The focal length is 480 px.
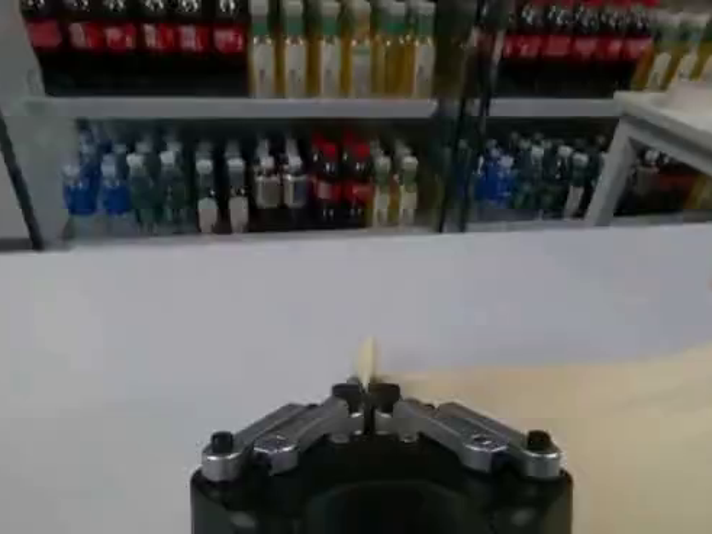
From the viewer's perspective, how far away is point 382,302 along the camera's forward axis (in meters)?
0.351

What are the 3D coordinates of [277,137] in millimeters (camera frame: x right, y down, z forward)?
(-213, -350, 1290)

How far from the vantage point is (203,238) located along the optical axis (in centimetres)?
119.5

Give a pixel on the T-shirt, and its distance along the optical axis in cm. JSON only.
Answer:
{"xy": [683, 420], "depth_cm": 27.9}

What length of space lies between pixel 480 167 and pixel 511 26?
33.2 cm

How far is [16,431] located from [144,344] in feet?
0.265

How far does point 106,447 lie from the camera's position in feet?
0.759

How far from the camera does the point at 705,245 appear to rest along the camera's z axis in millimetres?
464

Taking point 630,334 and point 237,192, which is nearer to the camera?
point 630,334

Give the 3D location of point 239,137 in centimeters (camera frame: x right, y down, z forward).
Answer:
(-31.4, -35.0, 128.3)

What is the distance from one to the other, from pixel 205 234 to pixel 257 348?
95.9cm

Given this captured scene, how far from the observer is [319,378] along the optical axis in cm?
28.4

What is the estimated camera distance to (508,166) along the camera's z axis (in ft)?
4.169

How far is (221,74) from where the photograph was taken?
1053mm

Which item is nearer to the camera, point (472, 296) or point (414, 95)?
point (472, 296)

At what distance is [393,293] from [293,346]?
0.305 ft

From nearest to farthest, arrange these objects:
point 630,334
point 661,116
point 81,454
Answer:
1. point 81,454
2. point 630,334
3. point 661,116

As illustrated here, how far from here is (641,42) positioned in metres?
1.192
